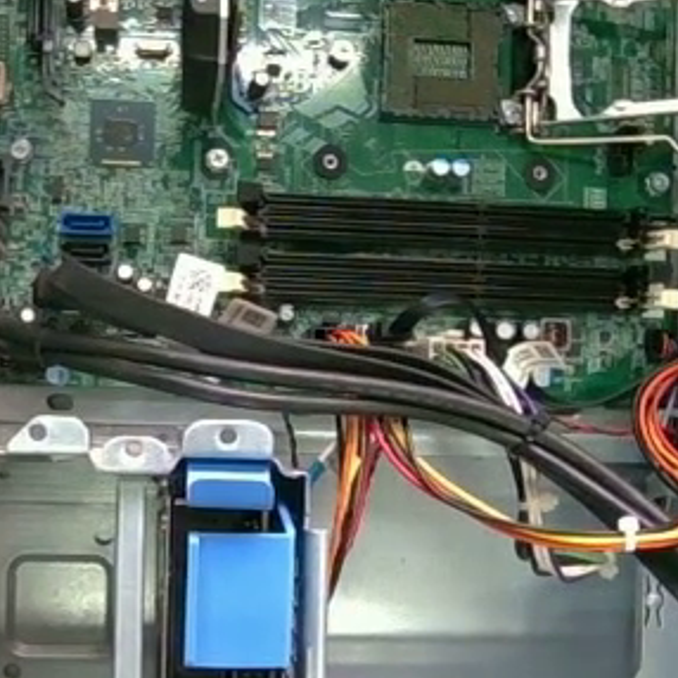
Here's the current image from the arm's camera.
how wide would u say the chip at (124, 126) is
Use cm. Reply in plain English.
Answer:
I'd put it at 2.2 cm.
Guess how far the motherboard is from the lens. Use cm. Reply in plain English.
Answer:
It's about 32.4 cm away.
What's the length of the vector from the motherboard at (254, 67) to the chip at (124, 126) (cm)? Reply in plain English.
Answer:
My estimate is 5.0 cm.
